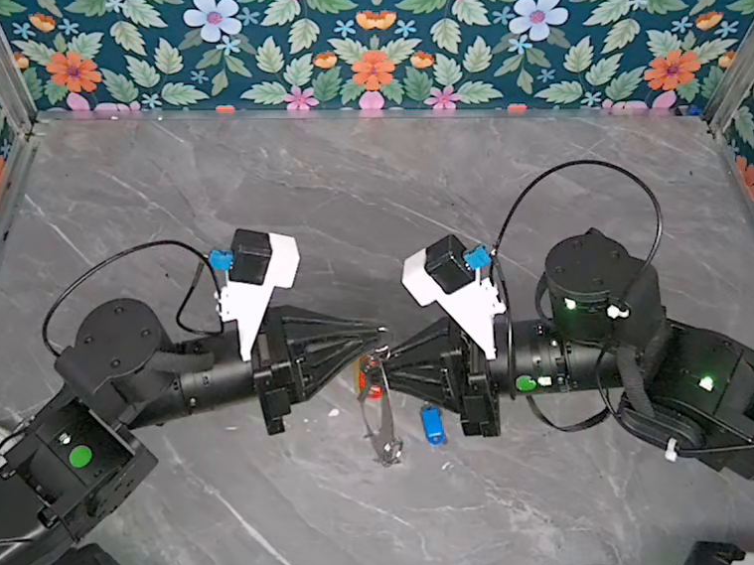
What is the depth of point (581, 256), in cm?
50.8
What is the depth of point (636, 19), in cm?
112.7
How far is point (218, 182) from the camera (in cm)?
114.7
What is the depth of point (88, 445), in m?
0.520
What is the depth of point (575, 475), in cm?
86.4
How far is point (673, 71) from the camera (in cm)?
120.5
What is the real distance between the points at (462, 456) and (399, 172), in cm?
44.5
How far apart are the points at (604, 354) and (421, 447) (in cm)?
43.5
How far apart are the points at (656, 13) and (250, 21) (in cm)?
62.6
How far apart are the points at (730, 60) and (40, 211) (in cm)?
112.4
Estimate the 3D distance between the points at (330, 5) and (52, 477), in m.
0.789
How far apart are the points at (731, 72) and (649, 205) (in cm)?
27.7
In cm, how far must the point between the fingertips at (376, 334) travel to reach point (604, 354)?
17.2
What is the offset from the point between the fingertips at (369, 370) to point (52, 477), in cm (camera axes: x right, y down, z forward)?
-22.4, 4.8, -9.9
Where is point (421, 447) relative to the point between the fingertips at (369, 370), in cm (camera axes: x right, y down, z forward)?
7.7, 16.6, 28.1
